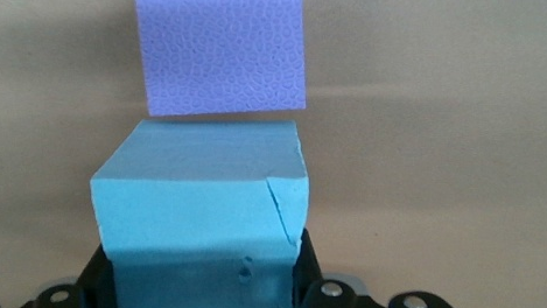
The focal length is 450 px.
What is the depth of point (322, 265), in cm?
24.9
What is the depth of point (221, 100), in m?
0.163
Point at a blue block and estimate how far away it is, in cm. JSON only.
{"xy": [202, 224], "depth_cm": 12.4}
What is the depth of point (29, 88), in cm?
23.5
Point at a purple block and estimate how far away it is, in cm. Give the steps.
Position in the image: (218, 28)
Edges: (138, 36), (303, 26)
Apparent size = sqrt((303 - 138)**2 + (36 - 26)**2) = 165 px
Physical size ~ 5.8 cm
Distance from the camera = focal length * physical size / apparent size = 450 * 5.8 / 165 = 15.8 cm
